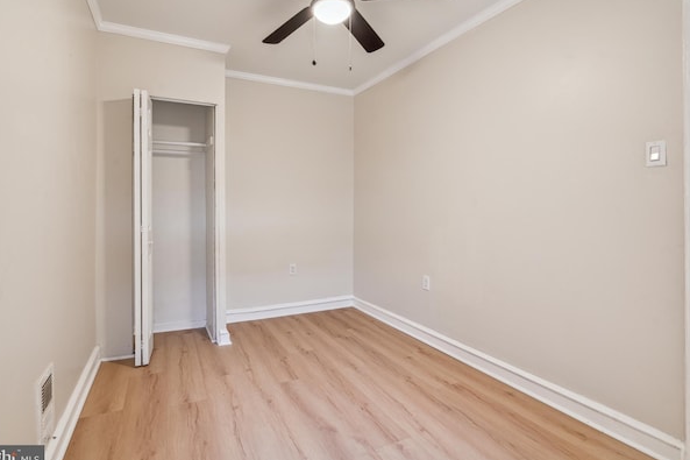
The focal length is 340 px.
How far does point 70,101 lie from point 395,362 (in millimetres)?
2670

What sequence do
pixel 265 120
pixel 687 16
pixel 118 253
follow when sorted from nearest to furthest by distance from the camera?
1. pixel 687 16
2. pixel 118 253
3. pixel 265 120

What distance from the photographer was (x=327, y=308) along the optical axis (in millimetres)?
4014

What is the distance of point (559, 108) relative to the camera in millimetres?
2007

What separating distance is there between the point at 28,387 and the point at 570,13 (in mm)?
3089

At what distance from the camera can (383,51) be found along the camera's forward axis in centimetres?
302

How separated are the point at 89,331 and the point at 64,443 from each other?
87 centimetres

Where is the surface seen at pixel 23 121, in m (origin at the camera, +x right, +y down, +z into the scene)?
(-1.18, -0.40, 1.23)

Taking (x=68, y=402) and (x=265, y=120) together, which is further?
(x=265, y=120)

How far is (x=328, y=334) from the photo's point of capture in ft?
10.5

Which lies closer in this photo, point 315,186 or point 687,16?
point 687,16

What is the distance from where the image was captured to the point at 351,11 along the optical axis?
189 cm

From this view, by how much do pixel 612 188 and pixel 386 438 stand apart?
5.64 ft

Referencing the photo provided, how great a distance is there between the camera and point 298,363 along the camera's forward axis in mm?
2607

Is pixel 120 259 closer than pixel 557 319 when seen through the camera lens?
No

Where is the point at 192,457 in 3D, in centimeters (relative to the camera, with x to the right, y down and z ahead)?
(-71, 106, 161)

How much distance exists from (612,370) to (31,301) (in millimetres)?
2671

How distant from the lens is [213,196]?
9.49ft

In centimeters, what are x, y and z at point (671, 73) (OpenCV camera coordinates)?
(147, -70, 158)

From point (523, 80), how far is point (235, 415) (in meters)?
2.66

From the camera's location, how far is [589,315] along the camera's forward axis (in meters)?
1.91

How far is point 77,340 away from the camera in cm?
198

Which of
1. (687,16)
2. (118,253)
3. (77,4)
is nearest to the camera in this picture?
(687,16)
